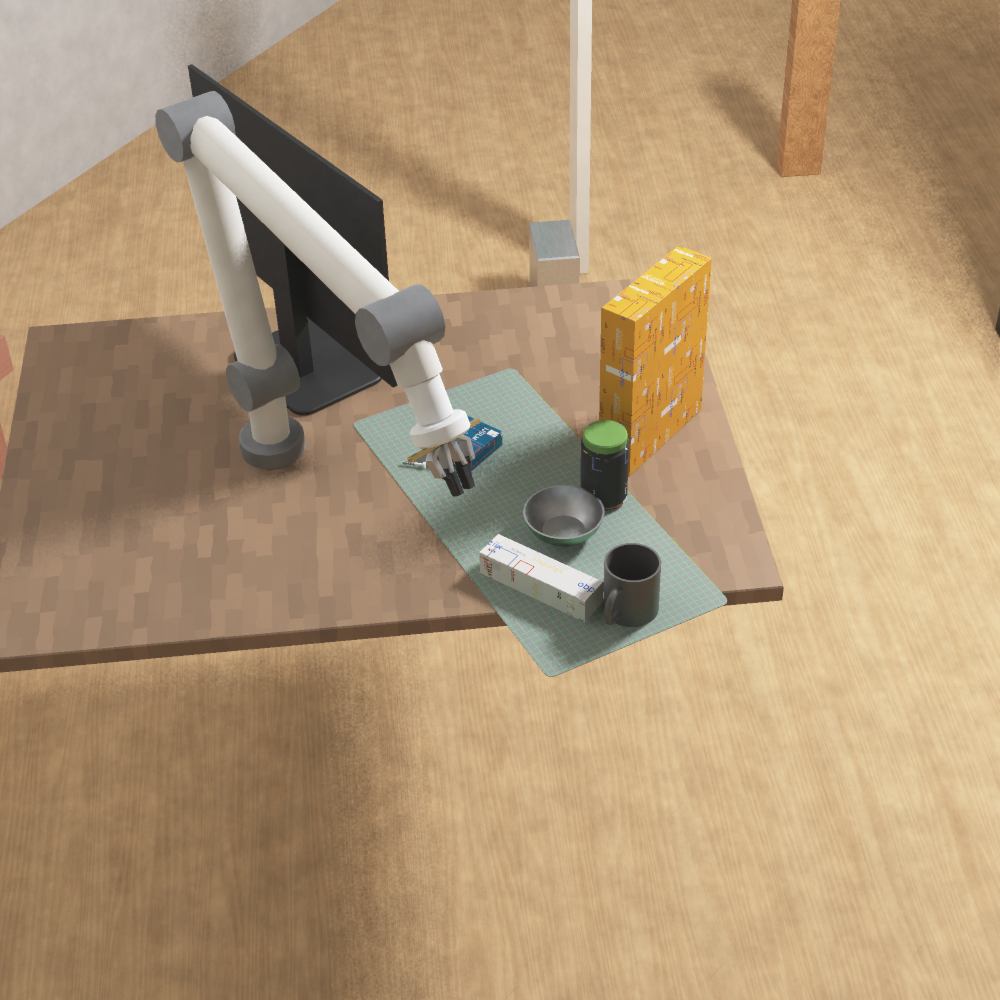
For the point at (335, 67) and the mug at (631, 585), which is farther from the camera? The point at (335, 67).
The box at (655, 352) — depth? No need to be exact. Approximately 2.5 m.
What depth does the camera see the bowl at (563, 515) at? No need to be exact. Approximately 2.5 m.
Range to the point at (332, 218)? No need to be exact. Approximately 2.5 m.
Let me know the depth of the point at (626, 567). No need to be exact. Approximately 2.3 m.
What's the camera's distance to the point at (611, 776)? No need to be exact. Approximately 3.2 m.
